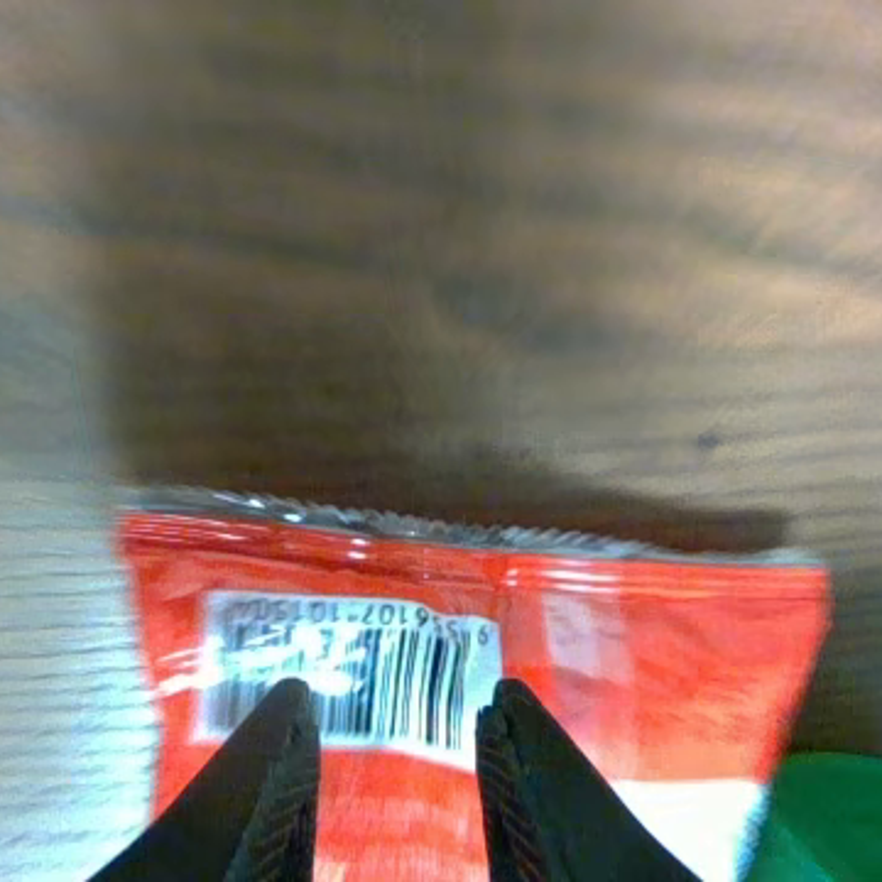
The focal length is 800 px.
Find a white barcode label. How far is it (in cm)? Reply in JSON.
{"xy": [398, 665], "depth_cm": 11.3}
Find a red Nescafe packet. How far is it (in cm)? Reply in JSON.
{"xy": [398, 608], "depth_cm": 11.3}
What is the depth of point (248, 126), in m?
0.121
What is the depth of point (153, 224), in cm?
12.2
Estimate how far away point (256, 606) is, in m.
0.110
